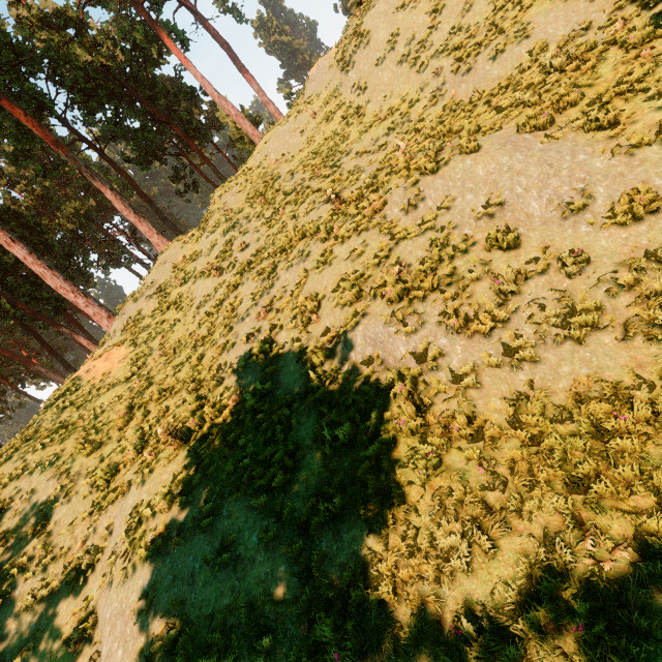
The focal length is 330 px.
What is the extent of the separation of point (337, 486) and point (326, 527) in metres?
0.61

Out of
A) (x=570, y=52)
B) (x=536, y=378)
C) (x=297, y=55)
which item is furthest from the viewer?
(x=297, y=55)

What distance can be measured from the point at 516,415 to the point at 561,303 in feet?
7.22

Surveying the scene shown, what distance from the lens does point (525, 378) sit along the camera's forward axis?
17.6ft

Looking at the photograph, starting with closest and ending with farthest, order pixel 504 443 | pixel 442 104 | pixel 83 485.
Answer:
pixel 504 443, pixel 83 485, pixel 442 104

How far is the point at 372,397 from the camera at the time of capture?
21.2ft

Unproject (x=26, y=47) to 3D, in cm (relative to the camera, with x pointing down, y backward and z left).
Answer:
(-2167, -2527, 2325)

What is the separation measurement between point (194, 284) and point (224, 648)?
1460 centimetres

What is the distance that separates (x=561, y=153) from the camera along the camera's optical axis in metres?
7.10

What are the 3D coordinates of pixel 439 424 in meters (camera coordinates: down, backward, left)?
(1.53, -5.41, -1.77)

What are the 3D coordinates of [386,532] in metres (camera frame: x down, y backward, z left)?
(2.93, -4.82, -0.81)

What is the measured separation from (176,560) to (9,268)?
33.7 m

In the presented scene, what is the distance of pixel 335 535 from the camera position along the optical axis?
16.8 feet

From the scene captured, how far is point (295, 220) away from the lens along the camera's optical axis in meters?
14.2

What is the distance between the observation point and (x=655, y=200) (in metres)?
5.61

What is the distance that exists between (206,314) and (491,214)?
11.4 meters

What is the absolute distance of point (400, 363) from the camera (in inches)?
261

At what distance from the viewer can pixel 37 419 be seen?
1405 centimetres

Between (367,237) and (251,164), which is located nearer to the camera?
(367,237)

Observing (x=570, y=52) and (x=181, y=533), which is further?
(x=570, y=52)

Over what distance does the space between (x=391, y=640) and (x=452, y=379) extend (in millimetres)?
3768

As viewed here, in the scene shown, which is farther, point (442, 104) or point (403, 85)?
point (403, 85)

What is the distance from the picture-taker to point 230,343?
10.6 meters
